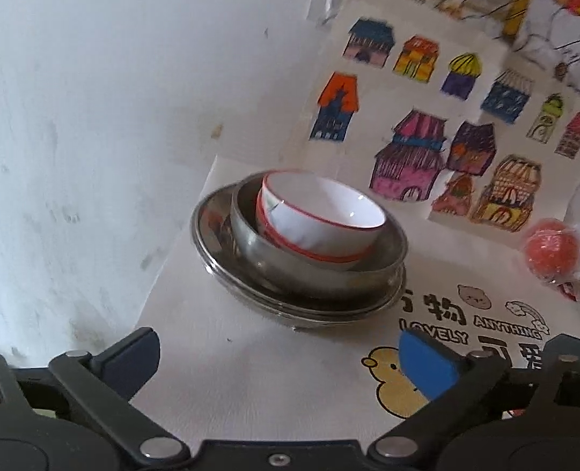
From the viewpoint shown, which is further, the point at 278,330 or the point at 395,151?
the point at 395,151

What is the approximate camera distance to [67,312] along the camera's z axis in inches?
24.23

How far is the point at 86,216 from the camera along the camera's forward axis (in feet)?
1.67

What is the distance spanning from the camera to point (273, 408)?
0.20 m

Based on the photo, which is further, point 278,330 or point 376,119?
point 376,119

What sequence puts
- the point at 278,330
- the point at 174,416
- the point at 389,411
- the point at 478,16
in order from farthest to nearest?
the point at 478,16
the point at 278,330
the point at 389,411
the point at 174,416

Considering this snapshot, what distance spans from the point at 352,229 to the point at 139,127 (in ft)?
1.04

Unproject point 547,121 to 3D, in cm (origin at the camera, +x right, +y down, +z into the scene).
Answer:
(31.0, -13.7, 39.6)

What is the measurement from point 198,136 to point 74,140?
17.0 cm

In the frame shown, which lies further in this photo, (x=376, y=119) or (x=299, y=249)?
(x=376, y=119)

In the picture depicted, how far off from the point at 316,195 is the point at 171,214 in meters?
0.27

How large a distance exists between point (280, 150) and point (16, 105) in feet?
1.19

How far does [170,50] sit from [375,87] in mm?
224

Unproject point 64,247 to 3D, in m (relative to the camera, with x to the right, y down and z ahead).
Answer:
(-0.342, 0.018, 0.540)

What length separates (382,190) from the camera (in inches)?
18.11

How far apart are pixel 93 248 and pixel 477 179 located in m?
0.53

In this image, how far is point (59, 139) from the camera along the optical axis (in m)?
0.45

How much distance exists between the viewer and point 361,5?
0.35 m

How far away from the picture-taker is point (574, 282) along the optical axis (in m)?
0.41

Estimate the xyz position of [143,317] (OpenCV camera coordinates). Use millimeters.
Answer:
(-90, 51, 232)

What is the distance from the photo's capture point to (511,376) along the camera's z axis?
8.6cm

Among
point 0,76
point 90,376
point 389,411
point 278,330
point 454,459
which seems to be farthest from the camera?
point 0,76

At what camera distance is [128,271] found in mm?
553
